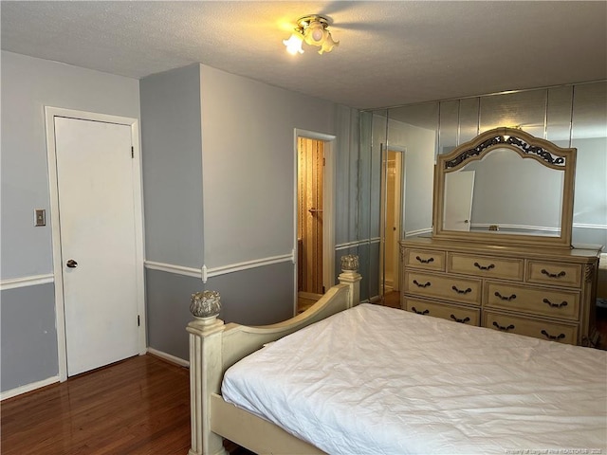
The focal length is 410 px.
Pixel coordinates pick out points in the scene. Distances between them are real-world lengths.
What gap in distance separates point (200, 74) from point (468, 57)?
184 centimetres

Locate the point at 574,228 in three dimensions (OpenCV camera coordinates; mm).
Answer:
(2340, 12, 3584)

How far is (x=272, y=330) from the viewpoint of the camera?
2219mm

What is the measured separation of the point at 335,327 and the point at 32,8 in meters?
2.24

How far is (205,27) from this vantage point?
2252mm

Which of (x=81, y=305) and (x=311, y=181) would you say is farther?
(x=311, y=181)

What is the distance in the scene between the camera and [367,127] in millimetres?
4738

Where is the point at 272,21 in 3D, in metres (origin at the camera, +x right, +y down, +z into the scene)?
(-0.16, -1.08, 2.16)

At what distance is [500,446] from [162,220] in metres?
2.81

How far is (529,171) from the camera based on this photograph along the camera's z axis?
3.54 metres

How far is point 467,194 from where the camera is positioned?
385 cm

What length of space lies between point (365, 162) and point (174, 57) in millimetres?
2551

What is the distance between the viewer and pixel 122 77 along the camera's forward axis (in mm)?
3293

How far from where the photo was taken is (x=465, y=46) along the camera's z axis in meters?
2.57

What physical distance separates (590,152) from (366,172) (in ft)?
6.96

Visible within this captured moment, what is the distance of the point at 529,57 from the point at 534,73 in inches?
17.8

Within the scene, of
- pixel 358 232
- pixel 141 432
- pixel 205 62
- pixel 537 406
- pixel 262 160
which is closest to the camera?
pixel 537 406

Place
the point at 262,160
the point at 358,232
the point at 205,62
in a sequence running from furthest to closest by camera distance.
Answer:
the point at 358,232
the point at 262,160
the point at 205,62

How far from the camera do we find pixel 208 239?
10.0ft

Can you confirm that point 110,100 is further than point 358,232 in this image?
No

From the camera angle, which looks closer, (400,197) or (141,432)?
(141,432)

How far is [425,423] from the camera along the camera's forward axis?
141 cm

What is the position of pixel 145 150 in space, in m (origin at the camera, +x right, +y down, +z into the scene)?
(-1.31, -0.64, 3.43)
